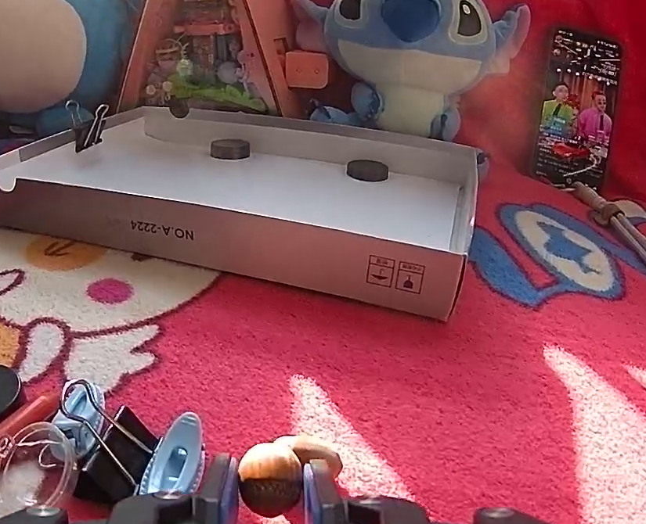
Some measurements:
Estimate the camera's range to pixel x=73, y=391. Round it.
The camera is 19 cm from pixel x=73, y=391.
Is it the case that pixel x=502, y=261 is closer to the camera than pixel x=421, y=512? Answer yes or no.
No.
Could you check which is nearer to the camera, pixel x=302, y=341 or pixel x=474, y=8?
The nearer one is pixel x=302, y=341.
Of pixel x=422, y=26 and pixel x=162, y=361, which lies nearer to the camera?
Pixel x=162, y=361 sits closer.
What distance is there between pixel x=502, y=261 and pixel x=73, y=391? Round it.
About 25 cm apart.
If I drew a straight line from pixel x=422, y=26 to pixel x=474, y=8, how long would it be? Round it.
That's roughly 6 cm.
